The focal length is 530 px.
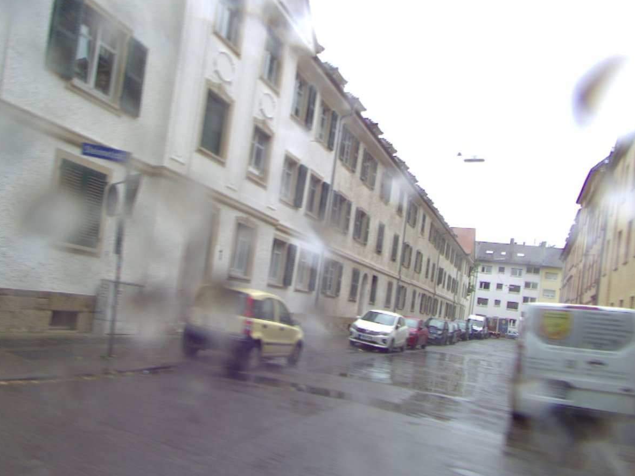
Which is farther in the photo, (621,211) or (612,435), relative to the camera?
(621,211)

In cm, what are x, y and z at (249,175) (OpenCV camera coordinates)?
(-207, -179, 1599)

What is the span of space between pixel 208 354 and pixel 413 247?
3181 centimetres

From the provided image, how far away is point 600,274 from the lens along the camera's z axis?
32.0 m

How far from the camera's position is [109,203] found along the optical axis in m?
9.53

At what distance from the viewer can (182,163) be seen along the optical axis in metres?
13.0

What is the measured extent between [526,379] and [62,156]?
9048 mm

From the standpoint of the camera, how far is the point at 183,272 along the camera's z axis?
1337 cm

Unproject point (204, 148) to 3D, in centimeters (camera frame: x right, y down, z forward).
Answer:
(-292, -220, 1371)

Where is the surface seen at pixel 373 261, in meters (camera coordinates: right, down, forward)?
(3.17, 1.35, 31.09)

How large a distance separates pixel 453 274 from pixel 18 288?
58864mm

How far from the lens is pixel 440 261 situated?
53842 mm

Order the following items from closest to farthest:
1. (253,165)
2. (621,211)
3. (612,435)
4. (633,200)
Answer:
(612,435), (253,165), (633,200), (621,211)

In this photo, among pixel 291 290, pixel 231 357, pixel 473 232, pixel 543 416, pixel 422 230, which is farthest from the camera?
pixel 473 232

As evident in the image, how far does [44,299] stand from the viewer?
9.64 m

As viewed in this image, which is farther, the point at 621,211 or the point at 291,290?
the point at 621,211

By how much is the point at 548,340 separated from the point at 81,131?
359 inches

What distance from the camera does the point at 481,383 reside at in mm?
12904

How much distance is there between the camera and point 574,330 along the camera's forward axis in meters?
8.34

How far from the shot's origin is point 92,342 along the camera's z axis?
30.3 feet

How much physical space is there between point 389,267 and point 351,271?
788 centimetres

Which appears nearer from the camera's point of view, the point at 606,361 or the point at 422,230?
the point at 606,361

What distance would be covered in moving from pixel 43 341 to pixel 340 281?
17.9m
